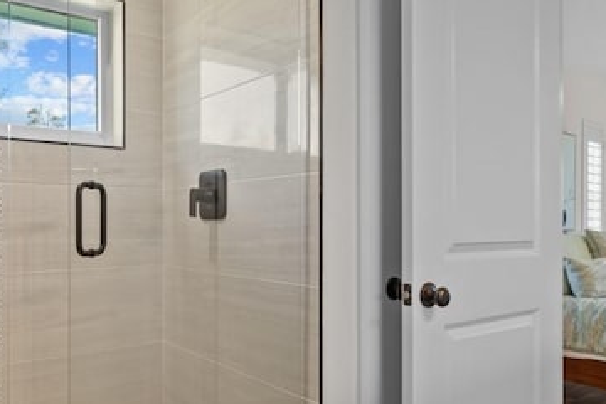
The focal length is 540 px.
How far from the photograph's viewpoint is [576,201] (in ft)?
16.2

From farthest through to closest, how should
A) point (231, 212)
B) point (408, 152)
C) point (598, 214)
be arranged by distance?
1. point (598, 214)
2. point (231, 212)
3. point (408, 152)

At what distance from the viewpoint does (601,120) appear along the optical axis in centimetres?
541

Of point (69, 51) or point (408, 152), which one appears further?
point (69, 51)

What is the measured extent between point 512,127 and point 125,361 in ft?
4.92

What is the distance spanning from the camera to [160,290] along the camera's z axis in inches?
73.7

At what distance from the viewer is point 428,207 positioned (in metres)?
1.44

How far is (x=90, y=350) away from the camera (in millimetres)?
1813

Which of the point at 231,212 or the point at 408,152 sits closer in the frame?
the point at 408,152

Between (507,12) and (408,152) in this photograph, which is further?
(507,12)

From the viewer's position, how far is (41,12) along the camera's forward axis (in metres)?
1.85

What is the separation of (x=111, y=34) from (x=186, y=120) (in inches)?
14.8

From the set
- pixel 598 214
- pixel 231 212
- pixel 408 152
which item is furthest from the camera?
pixel 598 214

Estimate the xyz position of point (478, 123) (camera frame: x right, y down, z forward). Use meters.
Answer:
(0.50, -0.22, 1.59)

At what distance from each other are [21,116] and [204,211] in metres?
0.71

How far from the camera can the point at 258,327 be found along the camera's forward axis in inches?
62.8

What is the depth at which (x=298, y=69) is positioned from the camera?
148 cm

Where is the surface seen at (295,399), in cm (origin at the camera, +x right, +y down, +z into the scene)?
(-2, 54, 144)

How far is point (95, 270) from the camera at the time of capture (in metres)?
1.81

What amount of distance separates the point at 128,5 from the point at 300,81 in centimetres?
76

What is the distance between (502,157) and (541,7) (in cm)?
55

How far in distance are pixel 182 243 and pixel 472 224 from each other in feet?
3.04

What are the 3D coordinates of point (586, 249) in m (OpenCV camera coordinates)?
(1.98, 0.35, 3.89)
